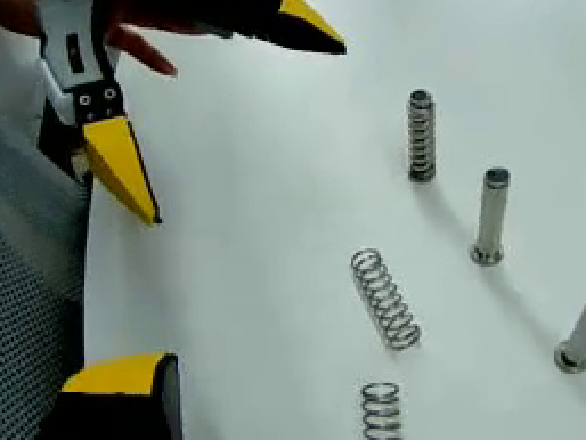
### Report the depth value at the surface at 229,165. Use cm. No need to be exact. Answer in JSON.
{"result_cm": 33}

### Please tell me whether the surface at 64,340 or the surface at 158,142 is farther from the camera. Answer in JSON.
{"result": "surface at 158,142"}

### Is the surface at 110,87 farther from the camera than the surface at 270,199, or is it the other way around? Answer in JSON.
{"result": "surface at 270,199"}

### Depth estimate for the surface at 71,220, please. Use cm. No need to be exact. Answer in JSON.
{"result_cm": 32}

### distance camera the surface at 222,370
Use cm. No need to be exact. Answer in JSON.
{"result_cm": 23}

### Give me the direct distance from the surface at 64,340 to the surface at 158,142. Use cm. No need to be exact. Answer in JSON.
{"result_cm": 16}

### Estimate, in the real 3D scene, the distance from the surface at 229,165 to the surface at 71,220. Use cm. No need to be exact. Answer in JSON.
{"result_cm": 12}

